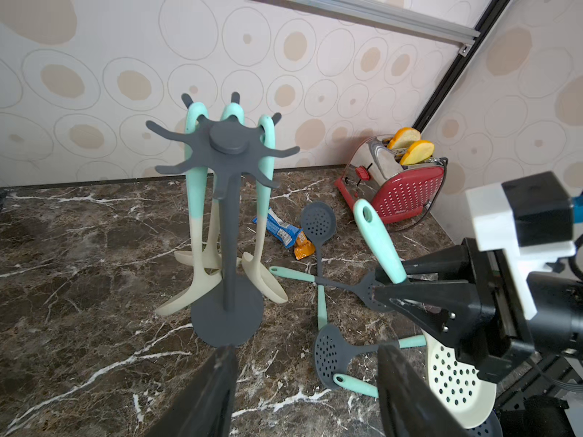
* **point column 196, row 383 depth from viewpoint:** 74 mm.
* **point column 563, row 15 camera depth:** 525 mm.
* **point column 493, row 346/point column 239, row 397 farther from lens:** Point column 239, row 397.
* **Distance (point column 239, row 397, point column 95, row 183):** 560 mm.
* **direct distance point column 397, row 135–point column 563, row 15:** 421 mm.
